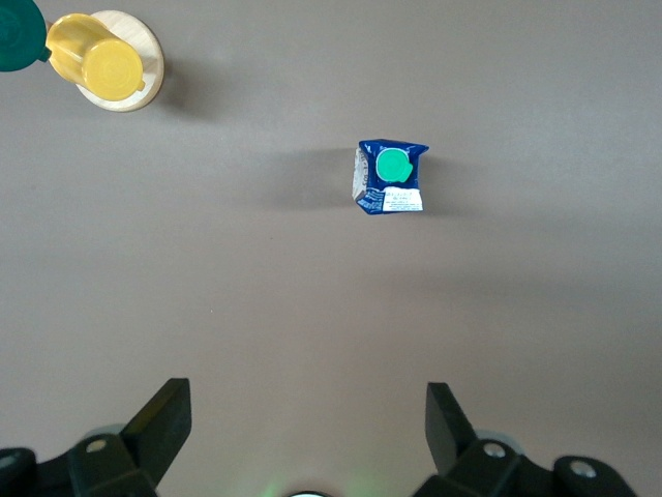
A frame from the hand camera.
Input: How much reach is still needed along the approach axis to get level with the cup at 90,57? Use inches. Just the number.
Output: 10.3
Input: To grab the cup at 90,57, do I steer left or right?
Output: left
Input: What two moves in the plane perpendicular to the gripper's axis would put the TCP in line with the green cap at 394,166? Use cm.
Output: right 6.8 / up 12.6
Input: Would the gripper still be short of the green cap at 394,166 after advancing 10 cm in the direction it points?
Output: yep
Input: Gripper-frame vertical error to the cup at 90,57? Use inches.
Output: up 9.4
